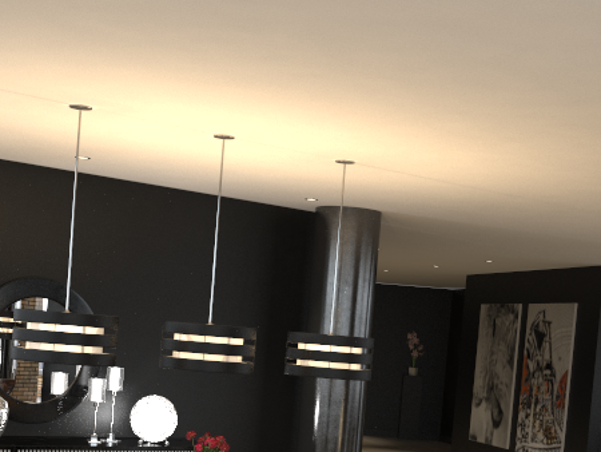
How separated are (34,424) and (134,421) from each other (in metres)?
0.74

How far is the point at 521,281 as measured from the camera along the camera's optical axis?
15.2m

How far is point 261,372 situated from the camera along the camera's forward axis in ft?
32.5

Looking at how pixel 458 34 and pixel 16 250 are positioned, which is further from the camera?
pixel 16 250

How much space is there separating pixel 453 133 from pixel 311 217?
4223 mm

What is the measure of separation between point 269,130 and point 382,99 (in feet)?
3.83

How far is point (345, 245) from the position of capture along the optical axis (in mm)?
9687

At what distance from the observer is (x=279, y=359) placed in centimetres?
1002

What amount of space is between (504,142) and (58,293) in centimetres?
387

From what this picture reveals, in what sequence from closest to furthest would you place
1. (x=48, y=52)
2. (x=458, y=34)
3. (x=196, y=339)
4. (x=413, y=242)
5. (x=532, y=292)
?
(x=458, y=34) → (x=48, y=52) → (x=196, y=339) → (x=413, y=242) → (x=532, y=292)

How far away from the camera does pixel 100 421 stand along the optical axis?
29.3ft

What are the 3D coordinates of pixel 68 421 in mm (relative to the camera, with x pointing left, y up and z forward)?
(1747, -1464, 8763)

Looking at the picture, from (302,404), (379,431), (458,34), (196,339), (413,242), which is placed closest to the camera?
(458,34)

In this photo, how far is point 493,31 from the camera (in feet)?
13.7

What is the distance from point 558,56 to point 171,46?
4.87 ft

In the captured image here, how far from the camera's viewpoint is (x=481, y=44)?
4372 millimetres

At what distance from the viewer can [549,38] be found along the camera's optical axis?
13.8ft

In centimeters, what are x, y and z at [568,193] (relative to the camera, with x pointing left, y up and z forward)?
(-177, 21, 793)

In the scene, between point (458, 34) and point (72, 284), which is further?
point (72, 284)

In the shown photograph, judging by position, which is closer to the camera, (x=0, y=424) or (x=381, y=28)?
(x=381, y=28)

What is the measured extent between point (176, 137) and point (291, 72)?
6.59ft

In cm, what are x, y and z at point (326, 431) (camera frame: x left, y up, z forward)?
(-21, -167, 955)

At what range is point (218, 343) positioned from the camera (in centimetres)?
650
